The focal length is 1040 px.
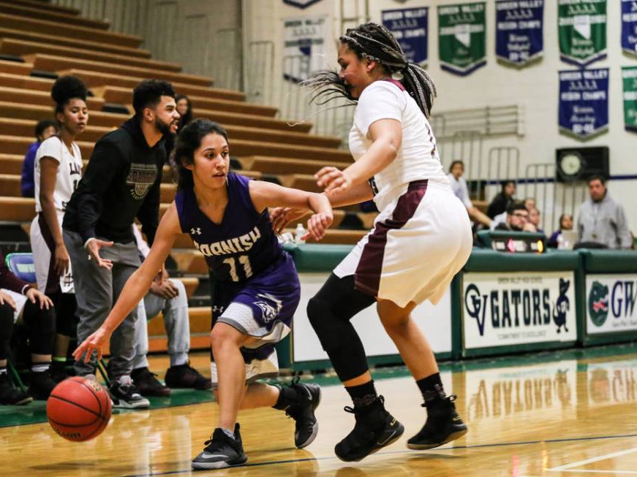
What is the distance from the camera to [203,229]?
415 cm

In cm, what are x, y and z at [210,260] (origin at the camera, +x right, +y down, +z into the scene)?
(-45, 9, 429)

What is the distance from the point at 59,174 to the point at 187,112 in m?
1.26

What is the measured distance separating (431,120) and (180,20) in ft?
15.1

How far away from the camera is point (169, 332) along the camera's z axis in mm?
7027

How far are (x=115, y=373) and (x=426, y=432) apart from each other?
2.54 m

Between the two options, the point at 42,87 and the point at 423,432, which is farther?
the point at 42,87

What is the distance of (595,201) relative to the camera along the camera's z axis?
1220cm

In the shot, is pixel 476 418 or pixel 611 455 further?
pixel 476 418

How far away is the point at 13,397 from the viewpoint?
239 inches

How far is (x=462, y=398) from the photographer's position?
20.5 feet

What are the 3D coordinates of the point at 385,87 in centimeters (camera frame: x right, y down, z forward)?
(26, -58, 397)

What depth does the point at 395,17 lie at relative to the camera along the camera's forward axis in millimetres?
16460

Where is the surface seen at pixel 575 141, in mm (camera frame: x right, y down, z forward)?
(3853, -1456, 15480)

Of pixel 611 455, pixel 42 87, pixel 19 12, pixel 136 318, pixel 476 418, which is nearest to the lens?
pixel 611 455

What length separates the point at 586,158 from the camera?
1521 cm

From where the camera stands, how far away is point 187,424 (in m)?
5.30

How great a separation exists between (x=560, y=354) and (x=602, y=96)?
6.88 meters

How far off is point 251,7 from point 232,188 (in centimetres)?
1336

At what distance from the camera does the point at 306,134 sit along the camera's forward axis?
1566cm

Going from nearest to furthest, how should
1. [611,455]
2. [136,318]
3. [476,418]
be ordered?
[611,455] < [476,418] < [136,318]

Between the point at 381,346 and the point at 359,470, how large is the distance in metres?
4.34

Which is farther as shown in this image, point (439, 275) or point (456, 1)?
point (456, 1)
